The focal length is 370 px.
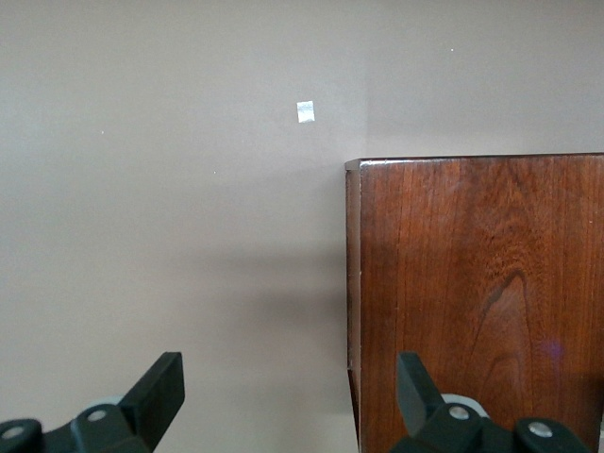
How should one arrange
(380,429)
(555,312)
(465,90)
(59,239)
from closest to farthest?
(555,312) → (380,429) → (465,90) → (59,239)

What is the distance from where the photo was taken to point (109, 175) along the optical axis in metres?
0.560

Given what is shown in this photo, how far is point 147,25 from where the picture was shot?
523 millimetres

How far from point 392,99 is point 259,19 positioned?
222 millimetres

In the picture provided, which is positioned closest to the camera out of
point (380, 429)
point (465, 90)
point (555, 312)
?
point (555, 312)

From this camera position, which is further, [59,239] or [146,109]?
[59,239]

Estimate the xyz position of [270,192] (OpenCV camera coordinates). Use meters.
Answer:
(-0.053, -0.057, 0.557)

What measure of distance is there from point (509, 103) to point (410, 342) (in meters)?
0.387

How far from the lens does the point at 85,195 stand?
56.7 cm

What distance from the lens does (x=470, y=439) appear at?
9.4 centimetres

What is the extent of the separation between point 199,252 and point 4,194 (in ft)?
1.053

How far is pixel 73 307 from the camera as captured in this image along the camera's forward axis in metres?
0.597

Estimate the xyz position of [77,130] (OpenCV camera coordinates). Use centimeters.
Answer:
(-34.5, -15.2, 55.1)

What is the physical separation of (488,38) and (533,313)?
387mm

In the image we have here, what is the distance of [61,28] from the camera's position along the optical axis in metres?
0.528

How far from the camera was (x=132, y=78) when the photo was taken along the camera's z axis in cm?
53.6

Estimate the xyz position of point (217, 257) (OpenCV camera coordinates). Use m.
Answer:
(-0.137, 0.042, 0.576)

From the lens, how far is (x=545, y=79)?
0.521m

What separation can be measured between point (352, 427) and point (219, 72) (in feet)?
1.994

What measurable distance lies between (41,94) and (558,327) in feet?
2.430

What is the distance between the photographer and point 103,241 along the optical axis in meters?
0.577

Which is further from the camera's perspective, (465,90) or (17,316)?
(17,316)
